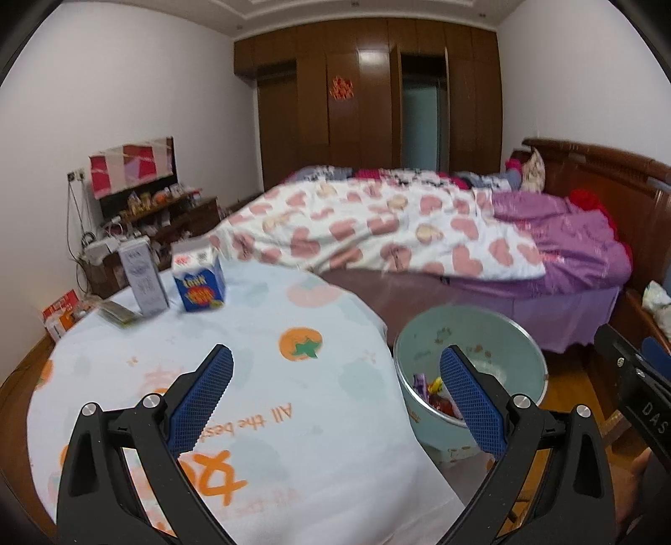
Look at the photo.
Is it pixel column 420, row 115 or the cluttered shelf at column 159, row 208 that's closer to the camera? The cluttered shelf at column 159, row 208.
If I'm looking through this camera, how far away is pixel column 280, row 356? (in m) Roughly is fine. Approximately 0.29 meters.
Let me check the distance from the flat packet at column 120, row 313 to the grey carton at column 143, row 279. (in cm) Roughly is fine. Approximately 9 centimeters.
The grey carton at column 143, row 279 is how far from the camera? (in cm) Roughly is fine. Approximately 34 centimeters.
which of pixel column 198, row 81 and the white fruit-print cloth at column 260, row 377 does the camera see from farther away Pixel column 198, row 81.
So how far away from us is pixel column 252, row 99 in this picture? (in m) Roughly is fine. Approximately 3.30 meters.
